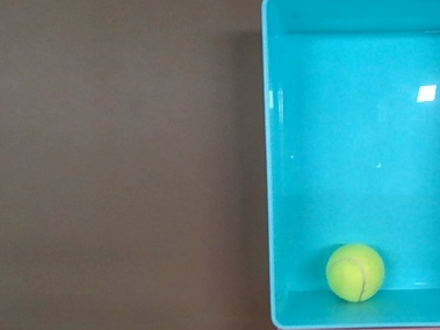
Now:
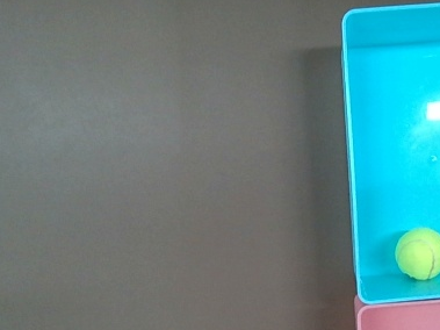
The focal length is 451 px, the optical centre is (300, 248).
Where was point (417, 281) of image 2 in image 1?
[347, 303]
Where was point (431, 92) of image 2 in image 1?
[377, 89]
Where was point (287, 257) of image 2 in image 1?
[209, 264]
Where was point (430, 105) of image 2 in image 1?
[375, 103]
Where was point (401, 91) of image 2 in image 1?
[344, 85]
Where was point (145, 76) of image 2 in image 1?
[54, 52]
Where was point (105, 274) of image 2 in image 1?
[9, 271]
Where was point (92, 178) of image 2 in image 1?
out of view
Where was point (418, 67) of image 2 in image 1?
[365, 60]
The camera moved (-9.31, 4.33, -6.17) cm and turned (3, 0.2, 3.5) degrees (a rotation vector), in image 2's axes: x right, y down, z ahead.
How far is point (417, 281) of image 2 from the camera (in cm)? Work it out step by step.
Match in image 1: (347, 303)
Lens distortion: small
Corrected for the turn = (347, 303) rotated by (-3, -0.2, -3.5) degrees = (350, 324)
Disparity in x = 350 − 417 = -67 px
Pixels from centre = 350 − 300 = 50 px
Depth = (focal length × move right − pixels from centre × move ahead) ÷ disparity = (451 × (-9.31) − 50 × (-6.17)) ÷ (-67) = (-4198.81 − (-308.5)) ÷ (-67) = -3890.31 ÷ (-67) = 58.1 cm
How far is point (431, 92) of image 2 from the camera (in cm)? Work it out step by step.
Match in image 1: (377, 89)
Lens distortion: small
Corrected for the turn = (377, 89) rotated by (-3, -0.2, -3.5) degrees = (365, 111)
Disparity in x = 365 − 431 = -66 px
Pixels from centre = 365 − 300 = 65 px
Depth = (focal length × move right − pixels from centre × move ahead) ÷ disparity = (451 × (-9.31) − 65 × (-6.17)) ÷ (-66) = (-4198.81 − (-401.05)) ÷ (-66) = -3797.76 ÷ (-66) = 57.5 cm
